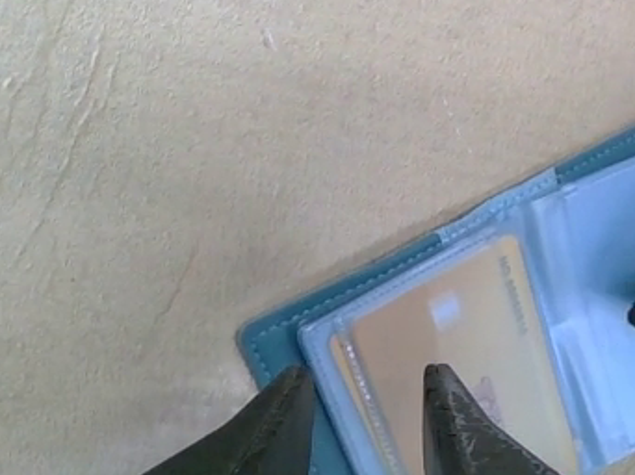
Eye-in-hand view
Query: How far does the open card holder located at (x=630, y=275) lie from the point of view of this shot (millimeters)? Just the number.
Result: 213
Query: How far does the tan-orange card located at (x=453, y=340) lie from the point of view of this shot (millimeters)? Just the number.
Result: 201
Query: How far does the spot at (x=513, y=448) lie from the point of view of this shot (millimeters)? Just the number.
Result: 95
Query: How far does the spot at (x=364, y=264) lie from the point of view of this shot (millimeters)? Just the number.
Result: 188
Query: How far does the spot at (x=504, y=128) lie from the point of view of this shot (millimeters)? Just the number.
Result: 197
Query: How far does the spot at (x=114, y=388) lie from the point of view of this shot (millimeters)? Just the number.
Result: 171
